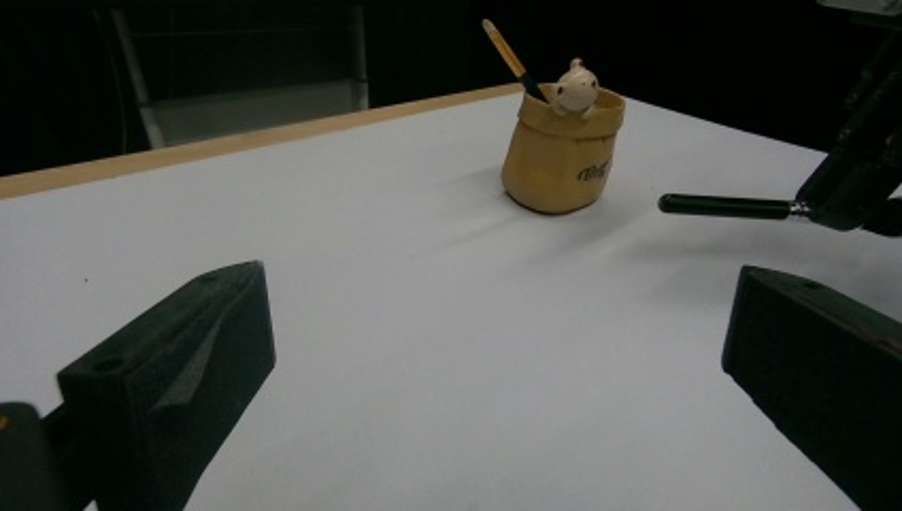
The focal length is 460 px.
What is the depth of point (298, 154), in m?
0.412
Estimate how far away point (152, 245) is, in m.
0.281
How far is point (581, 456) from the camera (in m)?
0.182
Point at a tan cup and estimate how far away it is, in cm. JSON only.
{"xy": [556, 169], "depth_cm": 32.4}
